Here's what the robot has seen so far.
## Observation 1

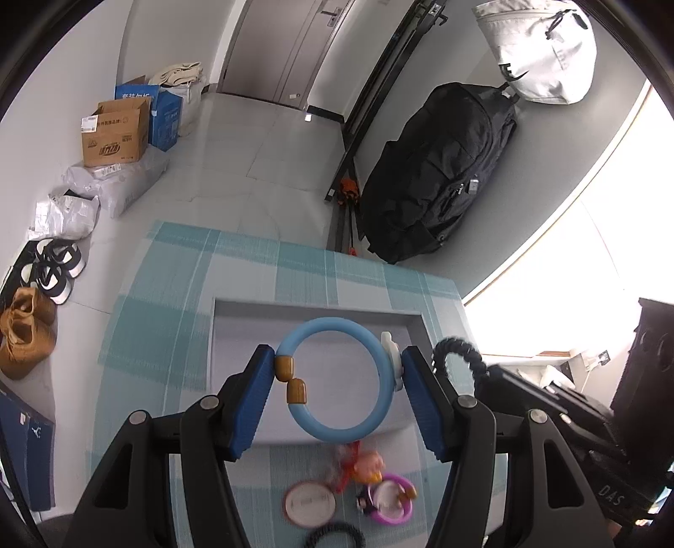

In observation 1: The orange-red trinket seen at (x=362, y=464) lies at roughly 16.9cm from the camera.
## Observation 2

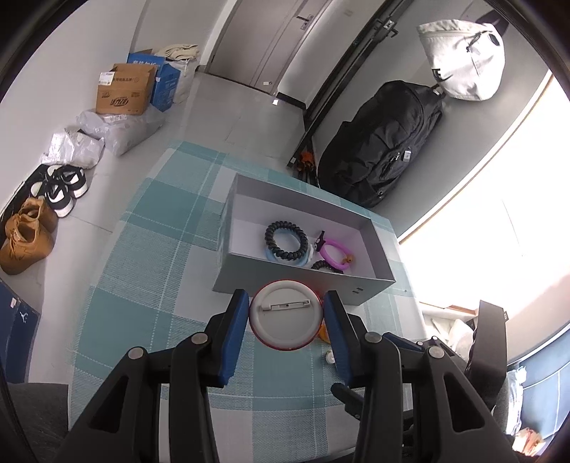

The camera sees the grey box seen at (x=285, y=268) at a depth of 16.7cm.
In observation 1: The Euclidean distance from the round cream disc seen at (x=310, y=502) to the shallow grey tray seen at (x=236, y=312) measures 16.1cm.
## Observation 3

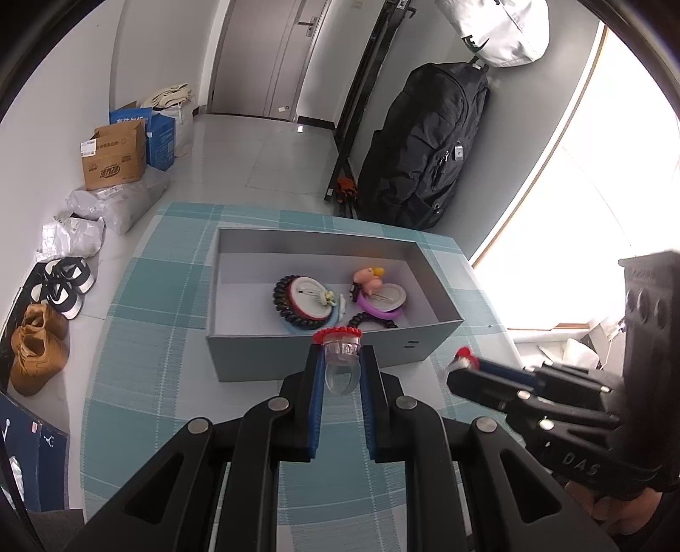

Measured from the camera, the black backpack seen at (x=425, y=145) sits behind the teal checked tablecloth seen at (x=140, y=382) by 30.0cm.
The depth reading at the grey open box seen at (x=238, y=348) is 13.7cm.
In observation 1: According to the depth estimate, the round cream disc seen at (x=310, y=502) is 15.1cm from the camera.
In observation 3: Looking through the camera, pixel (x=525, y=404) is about 9.6cm away.
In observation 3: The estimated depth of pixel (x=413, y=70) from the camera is 44.7cm.
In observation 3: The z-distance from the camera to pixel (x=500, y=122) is 37.2cm.
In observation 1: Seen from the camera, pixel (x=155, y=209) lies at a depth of 75.7cm.
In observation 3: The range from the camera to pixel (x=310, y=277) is 24.5cm.
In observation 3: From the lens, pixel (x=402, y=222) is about 56.8cm away.
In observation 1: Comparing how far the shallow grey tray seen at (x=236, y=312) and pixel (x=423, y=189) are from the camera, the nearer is the shallow grey tray seen at (x=236, y=312).
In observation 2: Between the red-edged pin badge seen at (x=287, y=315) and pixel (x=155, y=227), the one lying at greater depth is pixel (x=155, y=227).
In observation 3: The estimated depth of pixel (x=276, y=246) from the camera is 21.0cm.
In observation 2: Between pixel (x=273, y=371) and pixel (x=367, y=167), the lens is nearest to pixel (x=273, y=371).
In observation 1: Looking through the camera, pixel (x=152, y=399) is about 15.2cm away.
